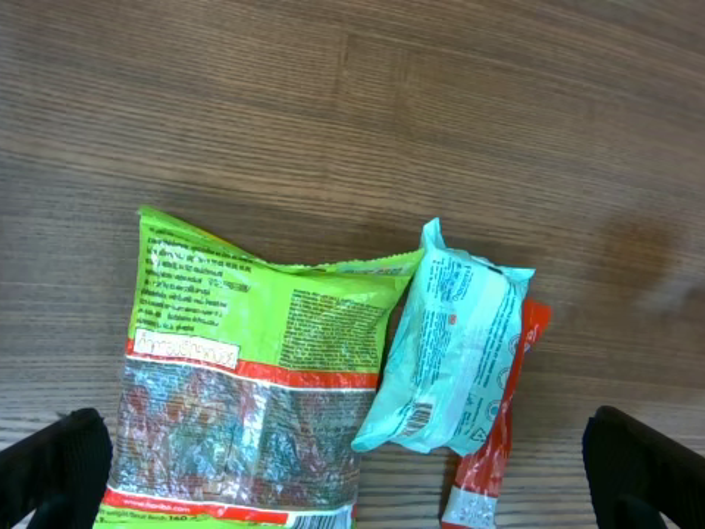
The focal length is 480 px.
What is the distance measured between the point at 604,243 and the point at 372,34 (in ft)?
0.66

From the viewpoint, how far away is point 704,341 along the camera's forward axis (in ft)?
1.14

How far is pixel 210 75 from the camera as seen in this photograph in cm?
24.6

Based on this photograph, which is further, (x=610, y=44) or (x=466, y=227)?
(x=610, y=44)

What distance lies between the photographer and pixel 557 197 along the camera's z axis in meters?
0.31

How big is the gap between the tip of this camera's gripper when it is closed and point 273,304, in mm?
140

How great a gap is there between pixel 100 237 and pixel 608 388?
328 millimetres

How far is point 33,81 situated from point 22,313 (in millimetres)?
111

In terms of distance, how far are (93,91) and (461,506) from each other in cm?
30.5

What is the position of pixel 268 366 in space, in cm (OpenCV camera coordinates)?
(-4.1, 5.0, 23.1)

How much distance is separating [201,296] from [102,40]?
13.6cm

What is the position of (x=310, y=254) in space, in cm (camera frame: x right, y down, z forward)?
(-2.3, -0.5, 26.4)

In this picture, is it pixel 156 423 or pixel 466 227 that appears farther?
pixel 466 227

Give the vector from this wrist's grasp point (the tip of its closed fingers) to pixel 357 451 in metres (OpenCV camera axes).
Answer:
(0.004, 0.065, 0.155)

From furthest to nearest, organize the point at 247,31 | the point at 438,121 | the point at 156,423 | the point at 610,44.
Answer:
the point at 610,44, the point at 438,121, the point at 247,31, the point at 156,423

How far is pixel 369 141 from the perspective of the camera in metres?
0.27

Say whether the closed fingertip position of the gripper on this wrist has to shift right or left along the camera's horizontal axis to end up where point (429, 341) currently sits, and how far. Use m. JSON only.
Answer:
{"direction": "right", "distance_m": 0.041}

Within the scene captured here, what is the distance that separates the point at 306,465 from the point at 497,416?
4.62 inches

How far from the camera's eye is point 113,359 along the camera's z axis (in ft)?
0.79

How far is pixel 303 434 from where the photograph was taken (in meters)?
0.24

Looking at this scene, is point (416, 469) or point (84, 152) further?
point (416, 469)

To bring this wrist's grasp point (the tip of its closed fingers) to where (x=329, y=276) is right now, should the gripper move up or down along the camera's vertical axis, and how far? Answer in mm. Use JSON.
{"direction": "up", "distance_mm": 28}

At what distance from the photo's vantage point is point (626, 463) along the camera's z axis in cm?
8.2

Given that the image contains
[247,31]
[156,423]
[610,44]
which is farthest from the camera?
[610,44]

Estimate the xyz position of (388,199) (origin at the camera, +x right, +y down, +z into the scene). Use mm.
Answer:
(21, -38, 275)

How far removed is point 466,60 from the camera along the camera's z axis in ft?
0.94

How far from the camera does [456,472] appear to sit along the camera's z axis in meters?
0.29
